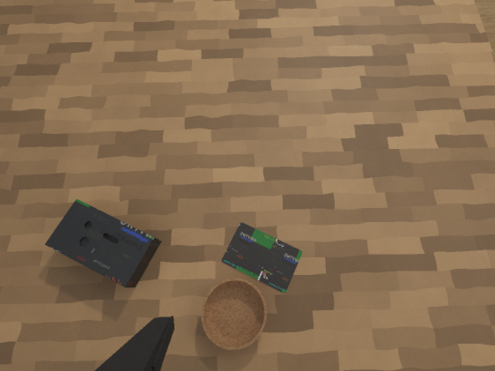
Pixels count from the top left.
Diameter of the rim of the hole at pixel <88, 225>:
0.9 cm
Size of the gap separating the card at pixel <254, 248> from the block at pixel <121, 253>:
7.9 cm
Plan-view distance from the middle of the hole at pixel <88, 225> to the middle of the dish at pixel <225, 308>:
19.8 cm
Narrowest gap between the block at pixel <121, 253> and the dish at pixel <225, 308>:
8.3 cm
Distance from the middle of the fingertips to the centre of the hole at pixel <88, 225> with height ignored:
24.5 cm
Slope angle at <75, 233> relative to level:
0 deg
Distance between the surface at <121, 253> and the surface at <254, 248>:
15.4 cm
